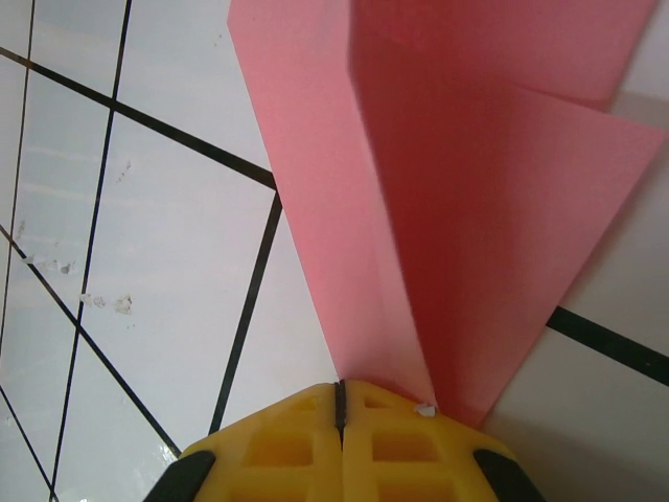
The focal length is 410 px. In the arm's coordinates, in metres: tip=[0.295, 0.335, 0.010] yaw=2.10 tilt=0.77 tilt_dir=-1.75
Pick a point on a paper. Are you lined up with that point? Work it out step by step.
Paper: at (448, 209)
Where the gripper would land if lowered straight down: (351, 403)
Gap right in the picture ≈ 0.027 m
Gap up in the picture ≈ 0.042 m
Picture right, in the arm's axes = (cos(yaw), sin(yaw)) = (cos(2.10), sin(2.10)) = (-0.505, 0.863)
Picture up, in the arm's axes = (-sin(yaw), cos(yaw)) = (-0.863, -0.505)
Move = gap right × picture right + gap up × picture up = 0.027 × (-0.505, 0.863) + 0.042 × (-0.863, -0.505) = (-0.050, 0.002) m
Target = tip + move = (0.295, 0.335) + (-0.050, 0.002) = (0.245, 0.337) m
Distance to move = √((-0.050)² + 0.002²) = 0.050 m
Lined up (within 0.02 m)? 0.050 ≥ 0.02, so no
